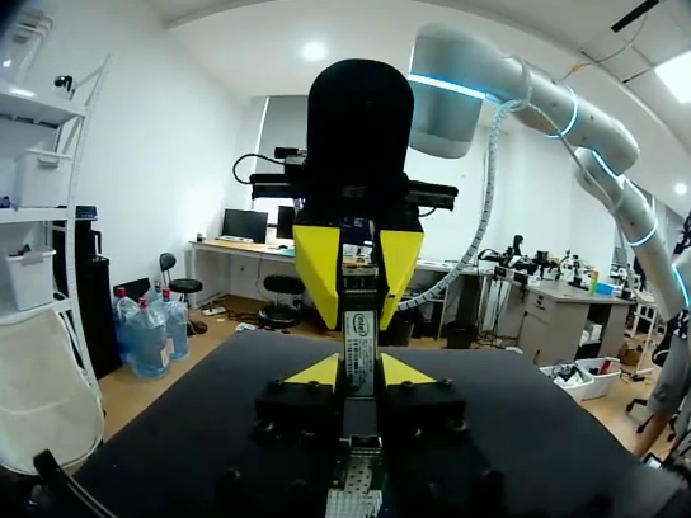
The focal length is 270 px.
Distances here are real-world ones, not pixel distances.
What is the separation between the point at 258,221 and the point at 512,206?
2995mm

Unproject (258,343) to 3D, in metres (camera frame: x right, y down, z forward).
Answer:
(-0.184, 0.177, 0.521)

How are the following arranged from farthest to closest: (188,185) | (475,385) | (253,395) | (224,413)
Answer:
(188,185) → (475,385) → (253,395) → (224,413)

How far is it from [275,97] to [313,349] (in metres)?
3.414

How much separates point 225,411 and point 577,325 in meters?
2.117

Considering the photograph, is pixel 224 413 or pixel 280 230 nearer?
pixel 224 413

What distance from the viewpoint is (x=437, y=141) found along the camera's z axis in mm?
274

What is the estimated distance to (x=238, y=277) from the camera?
3152 millimetres

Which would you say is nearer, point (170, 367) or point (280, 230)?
point (170, 367)

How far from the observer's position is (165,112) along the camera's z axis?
1.716 m

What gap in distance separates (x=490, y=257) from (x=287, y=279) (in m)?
1.749

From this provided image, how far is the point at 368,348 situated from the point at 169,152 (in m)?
2.658

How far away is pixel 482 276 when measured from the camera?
235.2 centimetres

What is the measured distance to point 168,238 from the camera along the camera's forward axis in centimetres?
213.8

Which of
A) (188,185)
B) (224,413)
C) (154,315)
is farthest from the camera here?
(188,185)

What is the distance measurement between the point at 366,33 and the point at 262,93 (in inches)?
69.34

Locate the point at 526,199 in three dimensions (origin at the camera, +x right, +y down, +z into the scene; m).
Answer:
(2.062, -0.676, 2.496)

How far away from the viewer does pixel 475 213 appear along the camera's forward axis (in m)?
2.720

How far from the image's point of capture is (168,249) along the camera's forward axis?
7.091ft

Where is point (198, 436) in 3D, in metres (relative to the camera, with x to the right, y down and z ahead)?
(-0.180, 0.212, 0.233)

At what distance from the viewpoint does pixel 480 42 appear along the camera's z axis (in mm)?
194

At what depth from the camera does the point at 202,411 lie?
27.9 centimetres
